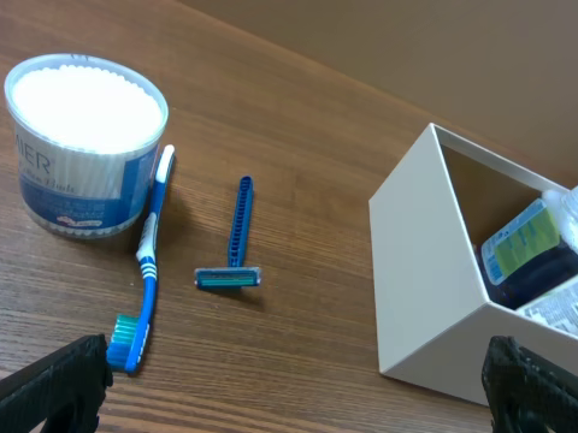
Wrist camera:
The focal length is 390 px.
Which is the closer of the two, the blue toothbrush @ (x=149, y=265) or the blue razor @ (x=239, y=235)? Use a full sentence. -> Between the blue toothbrush @ (x=149, y=265) and the blue razor @ (x=239, y=235), the one closer to the camera is the blue toothbrush.
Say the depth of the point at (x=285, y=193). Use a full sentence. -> From the lens, the point at (x=285, y=193) is about 359 mm away.
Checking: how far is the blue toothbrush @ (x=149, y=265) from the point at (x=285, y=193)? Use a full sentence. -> Going straight from the blue toothbrush @ (x=149, y=265) to the point at (x=285, y=193) covers 150 mm.
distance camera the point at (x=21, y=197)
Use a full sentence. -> The distance between the lens and the point at (x=21, y=197) is 252 mm.
